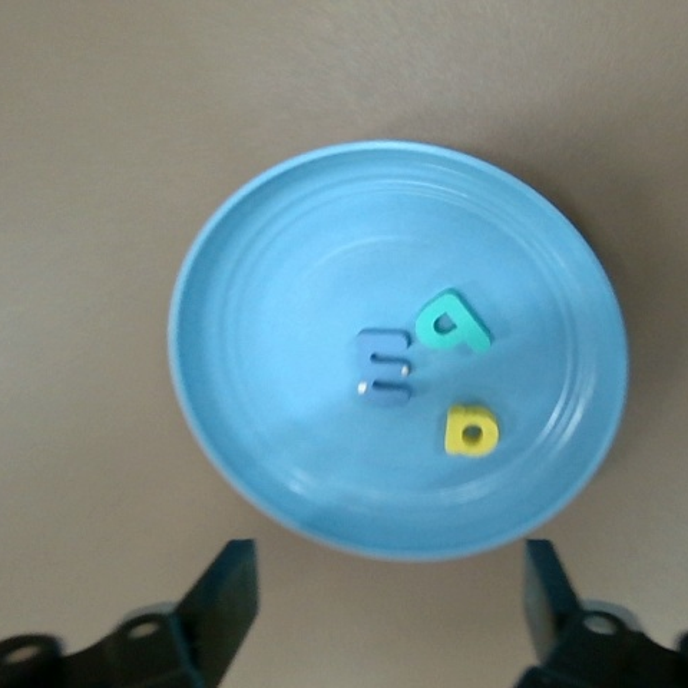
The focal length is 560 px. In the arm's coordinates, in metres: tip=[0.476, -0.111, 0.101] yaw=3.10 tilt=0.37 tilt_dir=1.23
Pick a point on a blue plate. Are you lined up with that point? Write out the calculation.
Blue plate: pixel (321, 364)
Spot straight below the gripper: (428, 385)
Offset right in the image ~ -0.050 m
Offset up in the image ~ 0.010 m
Image right, in the arm's axes = (cos(yaw), sin(yaw)) = (cos(3.10), sin(3.10)) = (-0.999, 0.042)
Image up, in the arm's axes = (-sin(yaw), cos(yaw)) = (-0.042, -0.999)
Move = offset right * image right + offset up * image up = -0.050 * (-0.999, 0.042) + 0.010 * (-0.042, -0.999) = (0.050, -0.012) m
New position = tip + move = (0.476, -0.111) + (0.050, -0.012) = (0.526, -0.123) m
Length of the move = sqrt(0.050**2 + (-0.012)**2) = 0.051 m
Lined up (within 0.02 m)? 0.051 >= 0.02, so no
